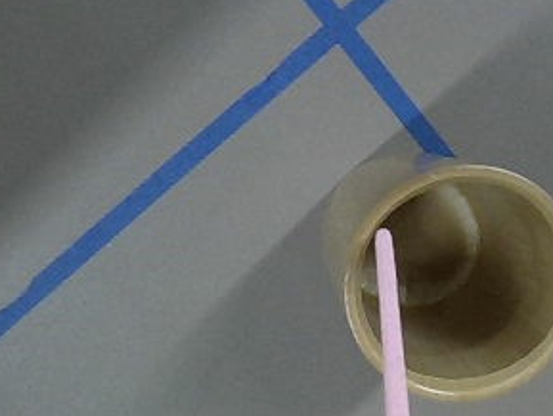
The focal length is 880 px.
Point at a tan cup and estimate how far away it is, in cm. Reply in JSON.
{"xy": [488, 255], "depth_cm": 40.8}
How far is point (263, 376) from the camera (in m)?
0.439
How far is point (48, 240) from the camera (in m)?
0.411
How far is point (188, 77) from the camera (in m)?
0.401
